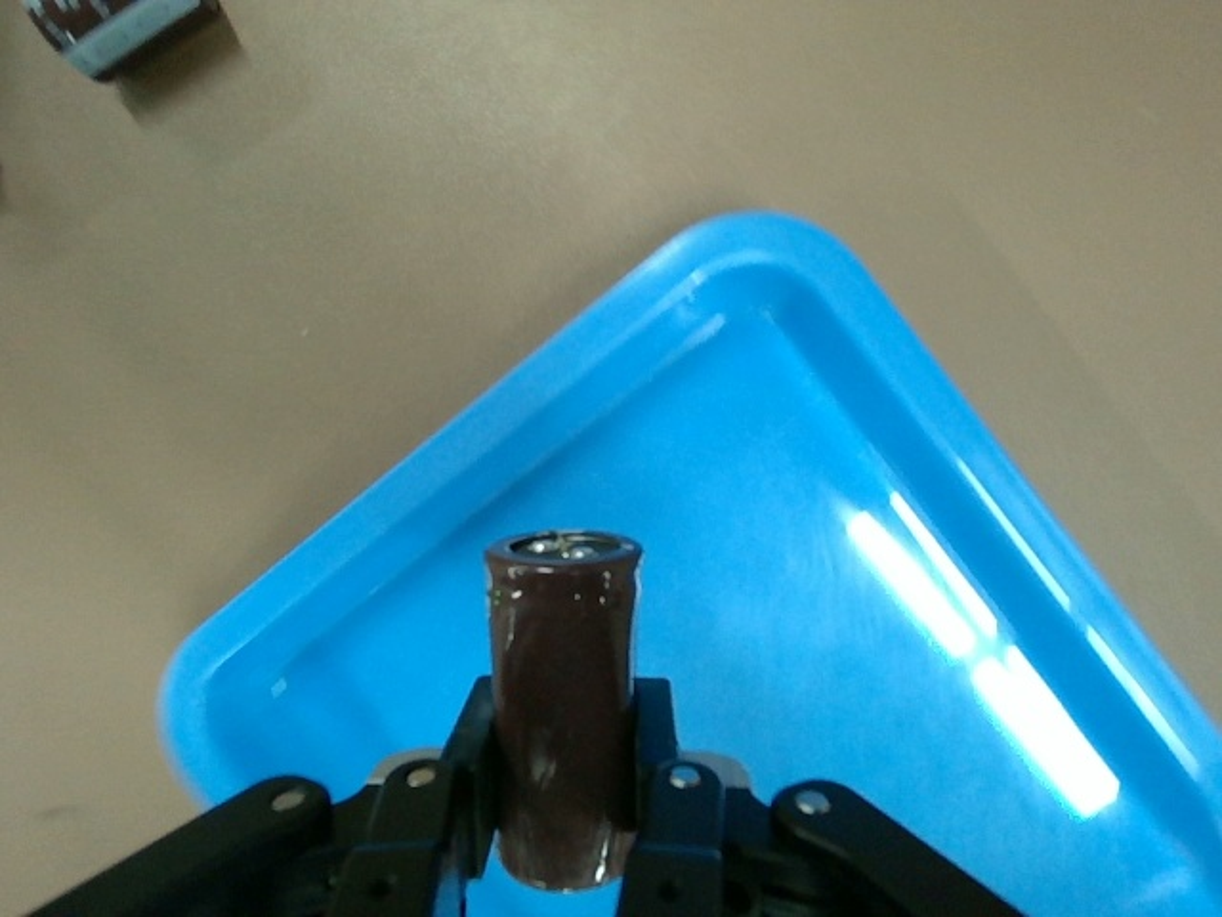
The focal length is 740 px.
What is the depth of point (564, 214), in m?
0.238
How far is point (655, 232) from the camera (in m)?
0.235
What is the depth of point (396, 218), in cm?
24.4
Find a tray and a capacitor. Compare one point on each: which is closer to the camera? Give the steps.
Tray: pixel (917, 631), depth ≈ 23.4 cm
Capacitor: pixel (562, 709), depth ≈ 13.0 cm
Depths: 13.0 < 23.4
Answer: capacitor
